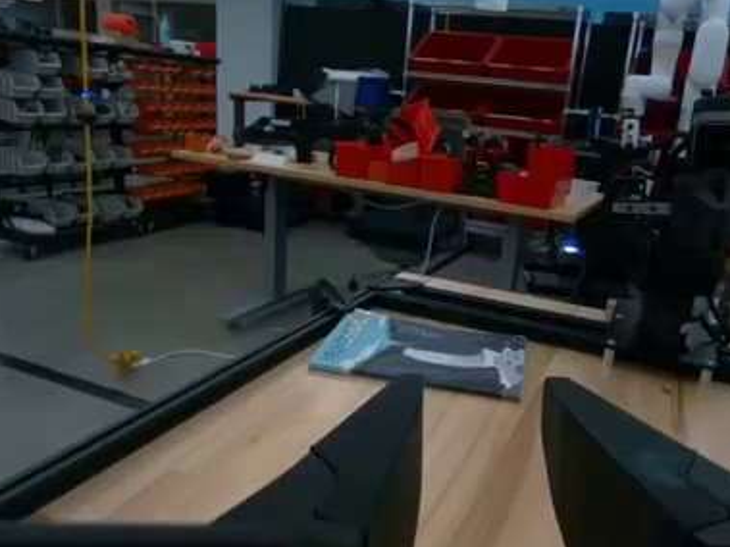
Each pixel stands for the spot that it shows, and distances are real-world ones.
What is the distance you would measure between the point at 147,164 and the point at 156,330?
2110 mm

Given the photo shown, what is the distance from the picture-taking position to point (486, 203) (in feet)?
7.29

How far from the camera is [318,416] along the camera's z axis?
548 mm

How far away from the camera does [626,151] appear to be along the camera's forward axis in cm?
216.0

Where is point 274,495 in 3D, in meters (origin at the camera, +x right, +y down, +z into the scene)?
(-0.009, 0.023, 0.065)

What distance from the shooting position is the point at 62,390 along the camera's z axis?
2374 millimetres

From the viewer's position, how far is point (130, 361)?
2.56m

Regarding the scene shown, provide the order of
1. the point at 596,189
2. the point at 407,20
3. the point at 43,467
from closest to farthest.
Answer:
the point at 43,467
the point at 596,189
the point at 407,20

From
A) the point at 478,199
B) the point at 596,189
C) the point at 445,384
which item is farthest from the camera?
the point at 596,189

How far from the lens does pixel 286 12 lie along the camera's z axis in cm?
550.6

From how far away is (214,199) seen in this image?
5040mm

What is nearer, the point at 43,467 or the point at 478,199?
the point at 43,467

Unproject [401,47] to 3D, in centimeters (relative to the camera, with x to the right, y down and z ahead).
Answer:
(30.5, -179.6, 503.2)

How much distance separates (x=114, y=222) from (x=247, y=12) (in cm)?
222.0

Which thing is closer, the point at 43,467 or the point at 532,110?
the point at 43,467

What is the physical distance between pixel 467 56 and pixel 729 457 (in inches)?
174.43

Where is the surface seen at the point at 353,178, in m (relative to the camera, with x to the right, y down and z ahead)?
(-0.038, -0.378, 2.533)

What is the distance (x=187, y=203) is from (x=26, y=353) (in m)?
2.48

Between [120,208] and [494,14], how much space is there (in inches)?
118.06

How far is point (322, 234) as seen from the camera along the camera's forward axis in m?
4.62

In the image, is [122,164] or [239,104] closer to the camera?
[122,164]

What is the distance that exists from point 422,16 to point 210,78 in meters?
1.74

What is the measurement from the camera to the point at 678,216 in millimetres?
524
